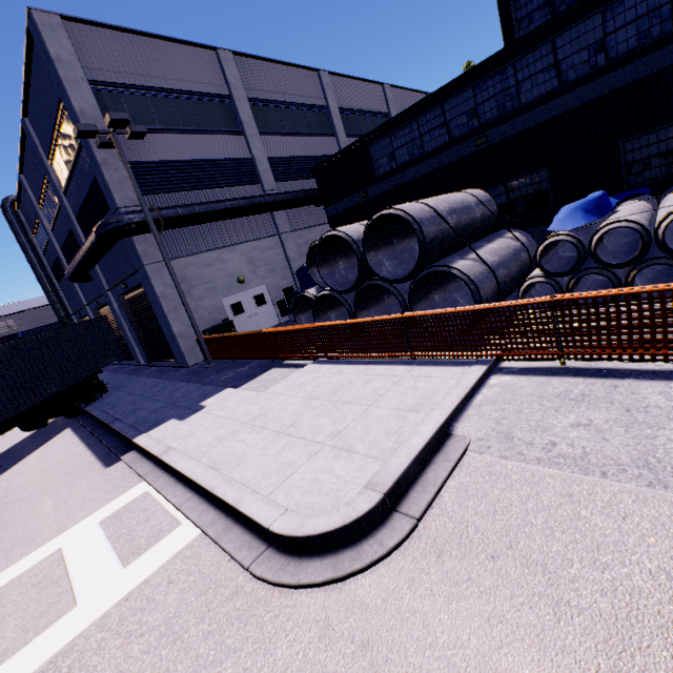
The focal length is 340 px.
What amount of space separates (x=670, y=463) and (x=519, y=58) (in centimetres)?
1383

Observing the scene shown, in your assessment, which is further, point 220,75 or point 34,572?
point 220,75

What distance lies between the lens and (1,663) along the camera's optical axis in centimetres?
381

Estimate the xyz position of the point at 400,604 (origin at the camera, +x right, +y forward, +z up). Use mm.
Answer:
(583, 3086, -2454)

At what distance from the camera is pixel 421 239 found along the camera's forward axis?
8578 mm

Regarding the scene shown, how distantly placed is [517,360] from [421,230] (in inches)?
159

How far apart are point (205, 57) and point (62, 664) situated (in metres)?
23.5

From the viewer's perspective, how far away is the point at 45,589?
4742 millimetres

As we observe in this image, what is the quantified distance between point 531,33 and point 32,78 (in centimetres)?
2143

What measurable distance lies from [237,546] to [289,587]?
41.6 inches

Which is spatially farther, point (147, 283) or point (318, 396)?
point (147, 283)

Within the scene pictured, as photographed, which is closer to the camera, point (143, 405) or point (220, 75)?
point (143, 405)

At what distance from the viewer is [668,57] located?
941 centimetres

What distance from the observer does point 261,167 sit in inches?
773

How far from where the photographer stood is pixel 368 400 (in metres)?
6.65

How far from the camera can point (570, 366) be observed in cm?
581

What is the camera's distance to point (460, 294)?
11.3 meters

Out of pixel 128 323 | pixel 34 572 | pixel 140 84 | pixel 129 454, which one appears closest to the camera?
pixel 34 572

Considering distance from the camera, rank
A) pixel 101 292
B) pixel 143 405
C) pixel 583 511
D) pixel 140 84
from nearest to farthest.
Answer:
pixel 583 511, pixel 143 405, pixel 140 84, pixel 101 292

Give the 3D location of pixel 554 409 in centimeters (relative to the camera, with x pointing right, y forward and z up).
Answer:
(314, 484, -105)

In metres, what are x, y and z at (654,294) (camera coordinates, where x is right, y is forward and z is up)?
(6.99, 7.39, 0.91)

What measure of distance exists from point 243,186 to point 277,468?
17789mm

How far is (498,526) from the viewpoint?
3.52 m
